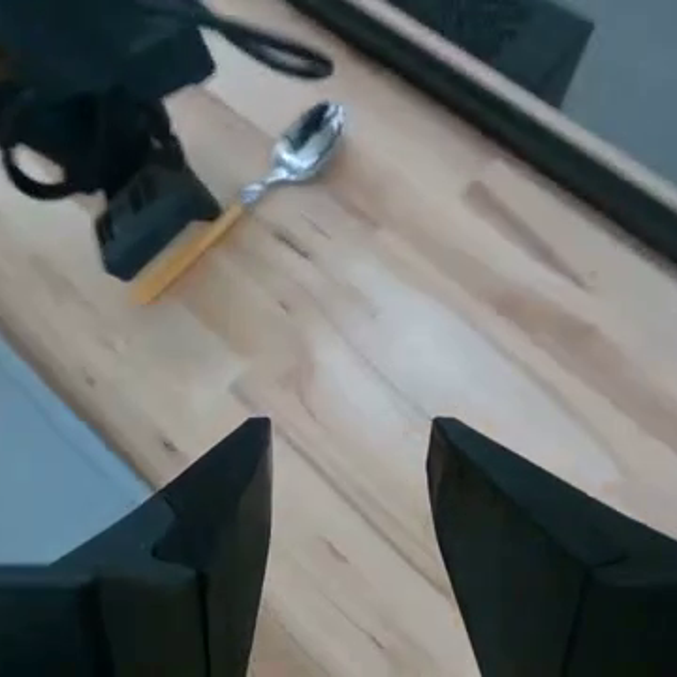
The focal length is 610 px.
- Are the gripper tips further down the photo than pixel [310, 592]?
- no
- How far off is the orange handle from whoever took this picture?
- 43.0 centimeters
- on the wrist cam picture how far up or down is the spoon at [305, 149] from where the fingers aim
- up 3.1 centimeters
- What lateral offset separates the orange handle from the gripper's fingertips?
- left 9.9 centimeters
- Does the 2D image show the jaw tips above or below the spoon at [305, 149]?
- below
